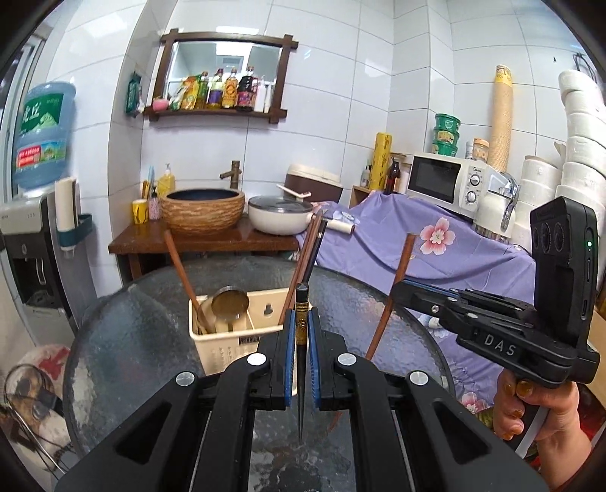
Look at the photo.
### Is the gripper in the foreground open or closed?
Nearly closed, with a thin dark stick between its jaws

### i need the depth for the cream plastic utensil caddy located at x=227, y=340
Approx. 215 mm

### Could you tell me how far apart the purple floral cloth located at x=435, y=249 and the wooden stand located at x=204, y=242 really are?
Approx. 891 mm

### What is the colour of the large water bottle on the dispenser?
Translucent blue

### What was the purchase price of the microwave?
The photo cannot show its price

